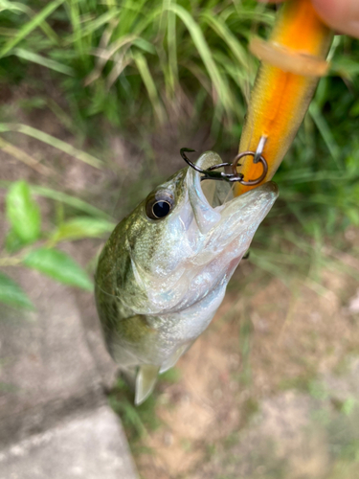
Question: the depth at point 83,60?
Answer: Approximately 26.3 centimetres.

Question: Of the treble hook seen at 233,166 and the green leaf seen at 58,267, which sits deeper in the scene?
Answer: The green leaf.

Question: Which one's nearer, point 265,140 or point 56,42?
Answer: Point 265,140.

Question: What's the depth to point 295,34?
Answer: Approximately 10.7 centimetres.

Question: Estimate the distance that separates point 83,60 and the green leaf seen at 58,267.
Answer: Approximately 17.0 centimetres.

Question: If you measured straight from the treble hook seen at 233,166 to point 265,140 with a ruler, what would you get?
Answer: Approximately 1.5 centimetres.

Question: How much is the distance from point 56,42 to point 295,34?
Answer: Approximately 22.1 centimetres.

